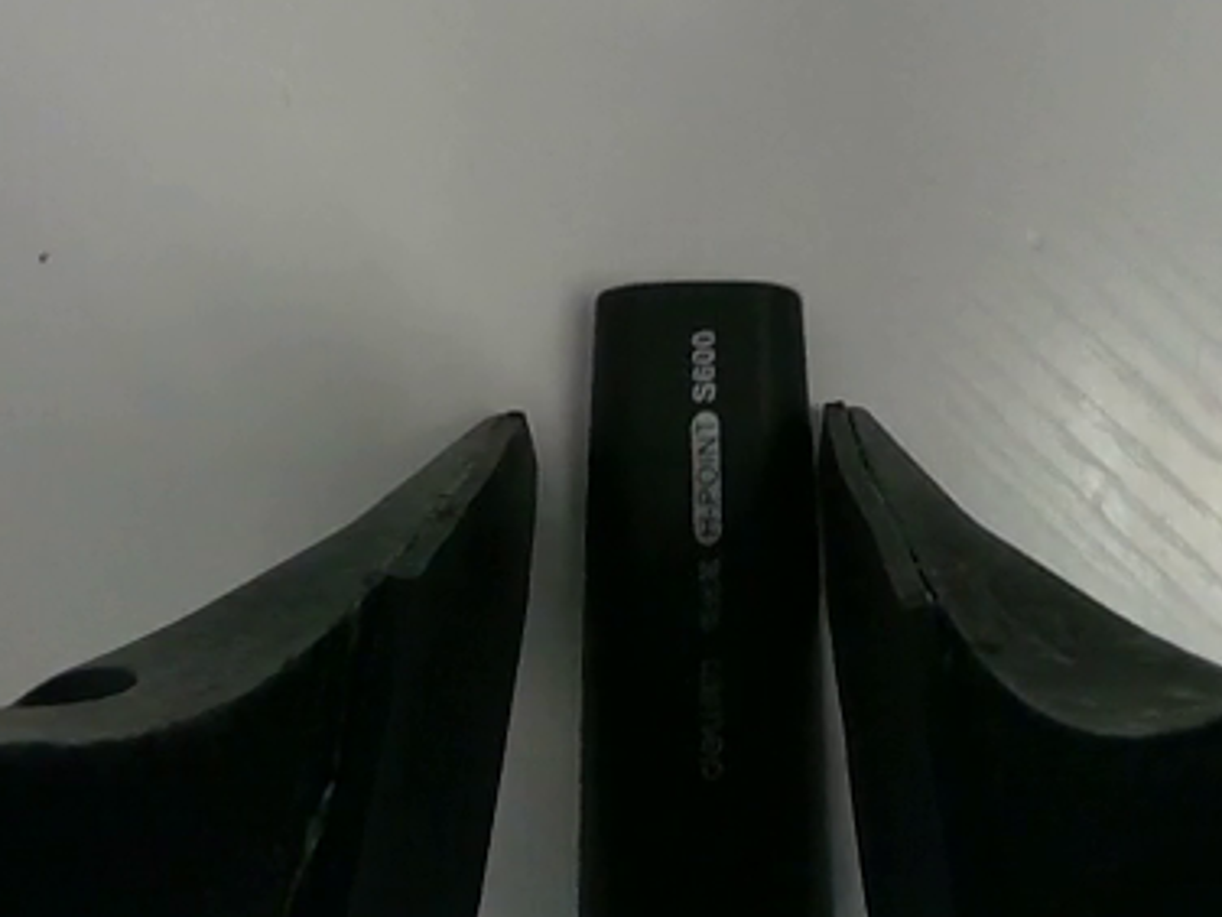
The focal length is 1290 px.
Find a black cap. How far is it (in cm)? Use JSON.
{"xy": [703, 834], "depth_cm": 12.2}
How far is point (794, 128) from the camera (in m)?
0.154
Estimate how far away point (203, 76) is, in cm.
15.4
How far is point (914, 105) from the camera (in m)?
0.155
